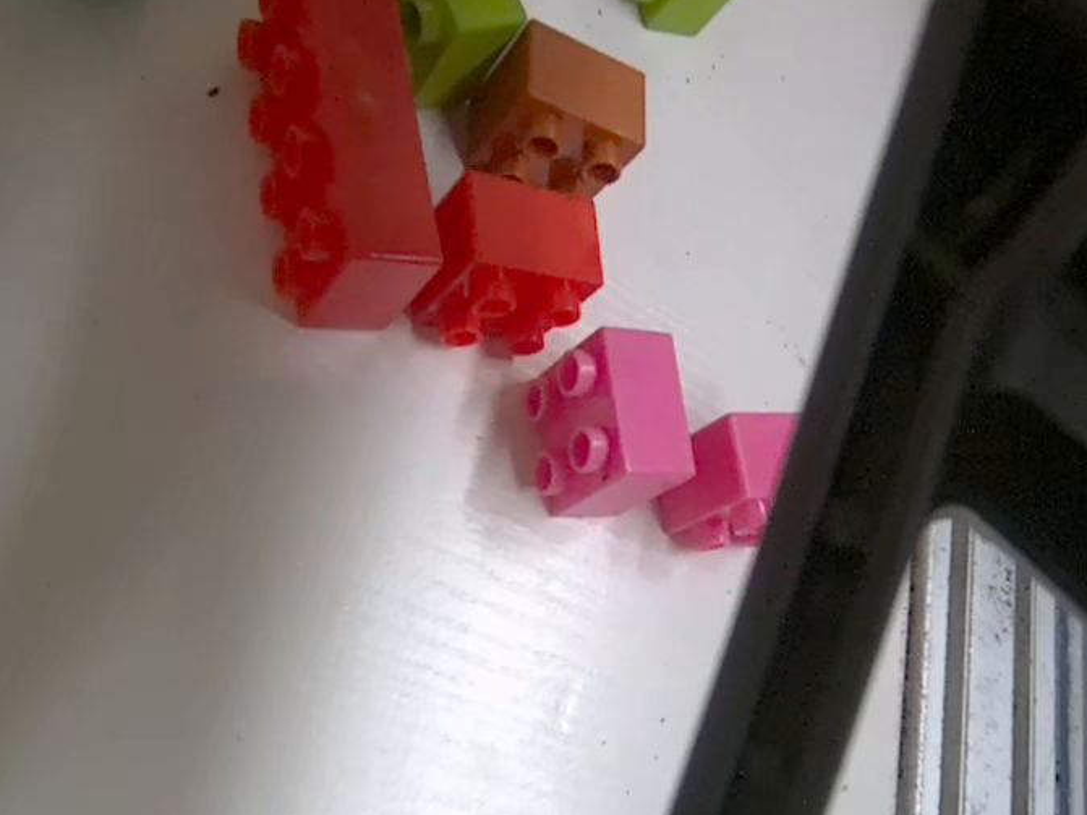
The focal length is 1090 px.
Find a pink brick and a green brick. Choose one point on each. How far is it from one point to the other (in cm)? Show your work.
Pink brick: pixel (608, 412), depth ≈ 23.1 cm
Green brick: pixel (457, 0), depth ≈ 23.2 cm
Gap in the image plane ≈ 8.8 cm
Depth gap = 23.2 - 23.1 = 0.1 cm
Straight-line distance = sqrt(gap in the image plane^2 + depth gap^2) = sqrt(8.8^2 + 0.1^2) = 8.8 cm
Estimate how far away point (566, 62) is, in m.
0.246
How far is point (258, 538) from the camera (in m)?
0.210
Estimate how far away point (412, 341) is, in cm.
24.1
